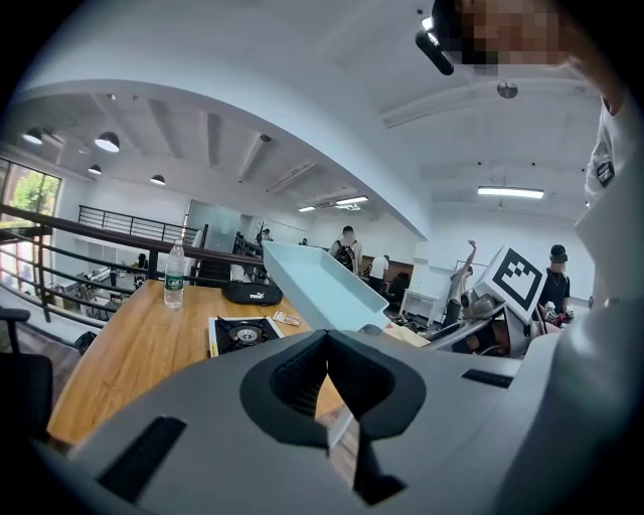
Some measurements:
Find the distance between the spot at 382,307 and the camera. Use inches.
10.2
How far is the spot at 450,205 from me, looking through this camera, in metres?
3.256
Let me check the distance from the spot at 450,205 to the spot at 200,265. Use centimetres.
751.1
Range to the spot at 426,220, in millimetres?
3260
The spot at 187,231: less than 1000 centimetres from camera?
yes
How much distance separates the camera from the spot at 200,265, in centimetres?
404.7
